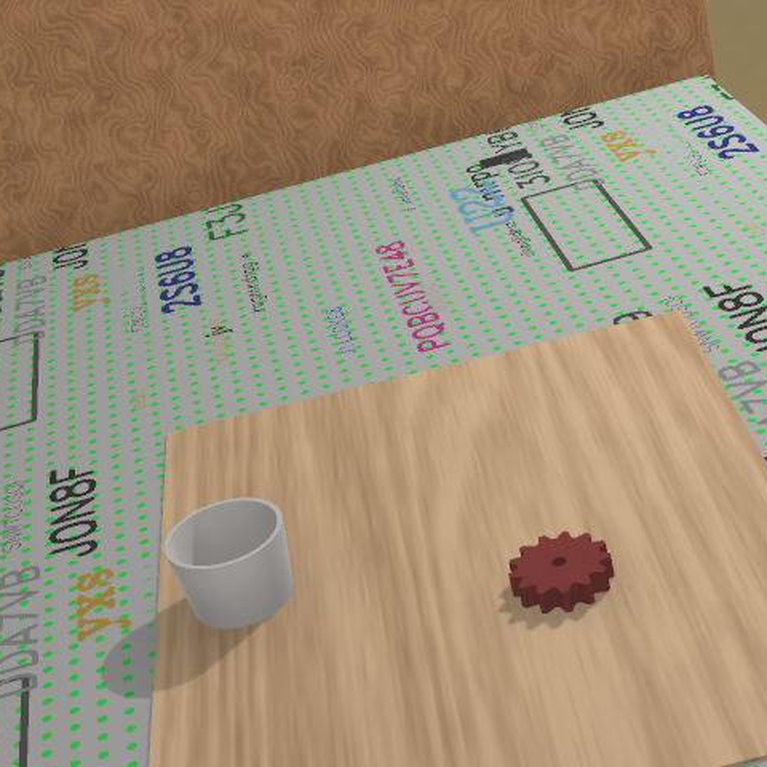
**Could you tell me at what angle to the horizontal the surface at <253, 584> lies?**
83°

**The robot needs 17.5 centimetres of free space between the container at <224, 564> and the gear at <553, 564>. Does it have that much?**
No

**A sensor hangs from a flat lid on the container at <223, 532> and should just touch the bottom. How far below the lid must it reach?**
3.3 centimetres

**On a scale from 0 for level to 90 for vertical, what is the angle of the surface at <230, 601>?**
83°

